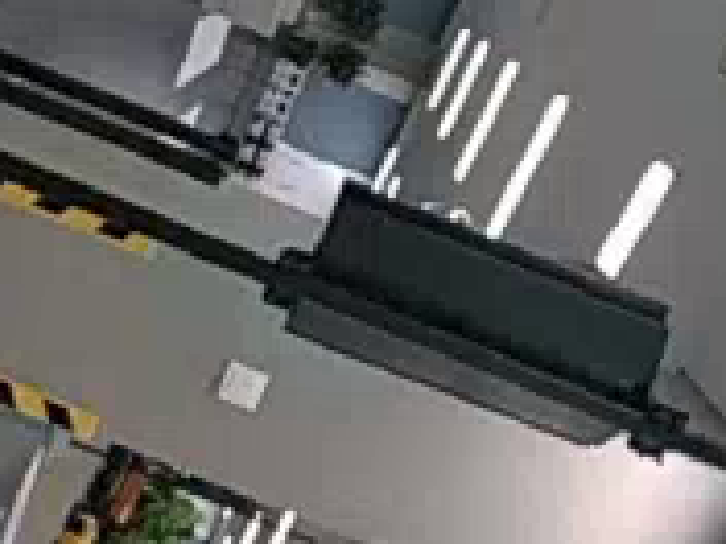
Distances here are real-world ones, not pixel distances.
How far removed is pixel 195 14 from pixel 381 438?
4470 millimetres

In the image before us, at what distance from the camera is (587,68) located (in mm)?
6447

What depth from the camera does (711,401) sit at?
3.144 m

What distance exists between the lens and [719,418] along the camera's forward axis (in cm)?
302.5

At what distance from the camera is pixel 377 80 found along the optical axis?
528.69 inches

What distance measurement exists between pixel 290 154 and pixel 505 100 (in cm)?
549.6

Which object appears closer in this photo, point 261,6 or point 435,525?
point 435,525

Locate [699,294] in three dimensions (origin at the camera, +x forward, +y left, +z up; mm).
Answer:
(3570, -1279, -94)

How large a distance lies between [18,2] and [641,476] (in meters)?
2.442

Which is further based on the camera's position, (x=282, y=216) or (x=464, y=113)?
(x=464, y=113)

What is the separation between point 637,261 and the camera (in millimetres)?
4254

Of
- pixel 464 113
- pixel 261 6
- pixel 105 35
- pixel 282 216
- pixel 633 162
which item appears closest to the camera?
pixel 282 216

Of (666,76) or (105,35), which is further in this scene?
(666,76)

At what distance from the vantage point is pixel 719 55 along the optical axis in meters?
4.378

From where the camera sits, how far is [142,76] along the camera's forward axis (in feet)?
17.329

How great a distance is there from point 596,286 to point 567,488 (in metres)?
1.038

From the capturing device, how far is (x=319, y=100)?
1341.3cm

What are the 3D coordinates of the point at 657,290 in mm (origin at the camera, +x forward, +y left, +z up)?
(3920, -1235, -85)

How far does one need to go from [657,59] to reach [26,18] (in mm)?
3524

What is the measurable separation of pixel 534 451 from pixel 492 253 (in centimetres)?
103.2

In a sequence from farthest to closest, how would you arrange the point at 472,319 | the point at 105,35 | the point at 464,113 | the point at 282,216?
the point at 464,113, the point at 105,35, the point at 282,216, the point at 472,319

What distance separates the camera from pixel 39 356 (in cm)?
250.4

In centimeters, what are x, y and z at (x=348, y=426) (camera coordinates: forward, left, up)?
(258.4, 4.7, -45.2)
